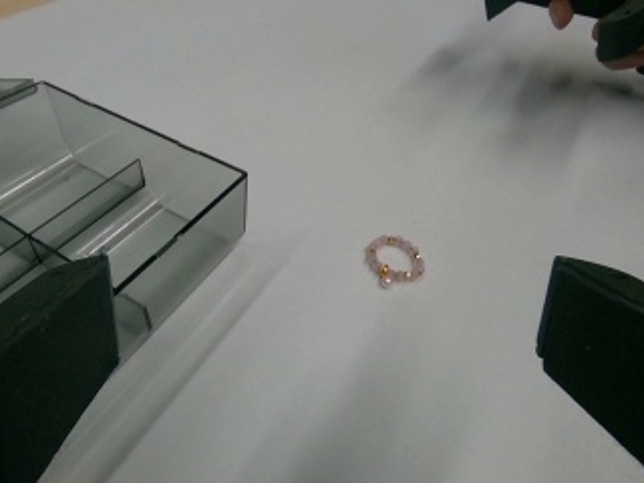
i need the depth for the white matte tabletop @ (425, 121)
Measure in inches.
That's 12 in.
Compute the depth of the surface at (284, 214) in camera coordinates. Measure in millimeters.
I'd estimate 229 mm.
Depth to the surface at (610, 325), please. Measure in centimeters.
About 8 cm from the camera.
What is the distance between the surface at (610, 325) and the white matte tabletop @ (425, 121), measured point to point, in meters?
It comes to 0.25 m.
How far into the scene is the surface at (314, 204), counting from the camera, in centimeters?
The camera is 24 cm from the surface at (314, 204).
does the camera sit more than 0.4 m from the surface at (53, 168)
no
